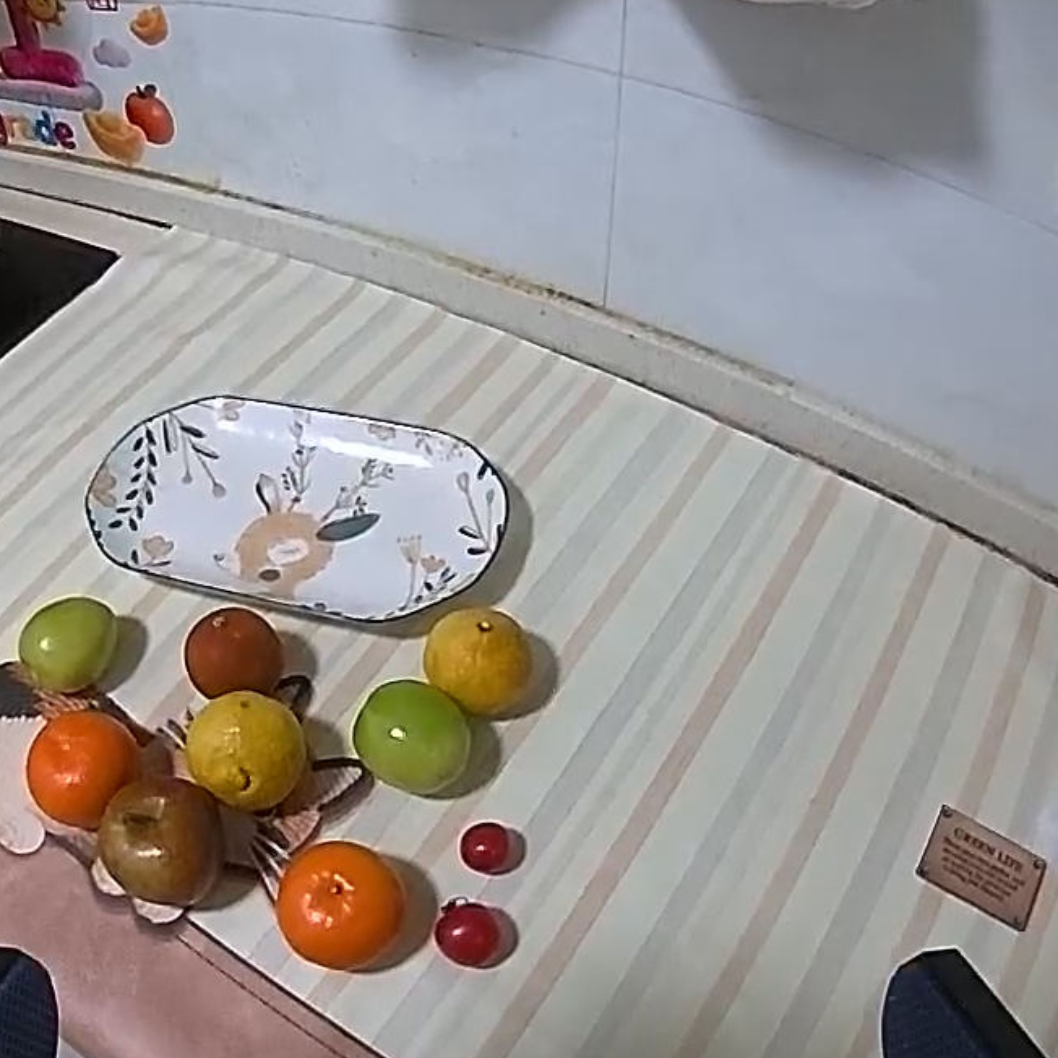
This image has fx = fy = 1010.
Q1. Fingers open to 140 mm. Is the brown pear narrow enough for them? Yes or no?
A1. yes

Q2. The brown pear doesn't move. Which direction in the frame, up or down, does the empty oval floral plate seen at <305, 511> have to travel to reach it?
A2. down

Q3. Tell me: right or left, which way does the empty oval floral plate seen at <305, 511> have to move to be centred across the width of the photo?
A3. right

